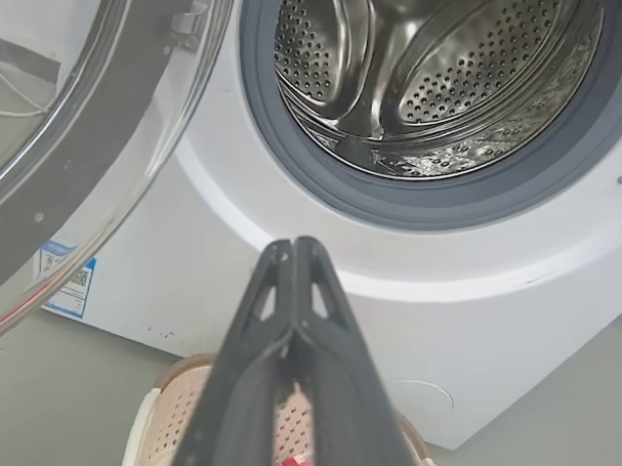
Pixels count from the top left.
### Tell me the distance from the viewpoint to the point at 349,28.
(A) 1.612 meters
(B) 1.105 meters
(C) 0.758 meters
(C) 0.758 meters

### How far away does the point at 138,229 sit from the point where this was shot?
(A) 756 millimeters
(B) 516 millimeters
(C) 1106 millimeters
(B) 516 millimeters

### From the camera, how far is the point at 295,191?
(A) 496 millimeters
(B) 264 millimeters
(A) 496 millimeters

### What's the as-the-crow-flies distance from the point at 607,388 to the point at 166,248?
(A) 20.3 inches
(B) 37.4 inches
(B) 37.4 inches

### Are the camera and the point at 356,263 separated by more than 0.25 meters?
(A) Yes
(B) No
(A) Yes

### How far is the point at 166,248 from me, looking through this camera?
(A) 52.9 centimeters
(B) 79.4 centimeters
(A) 52.9 centimeters

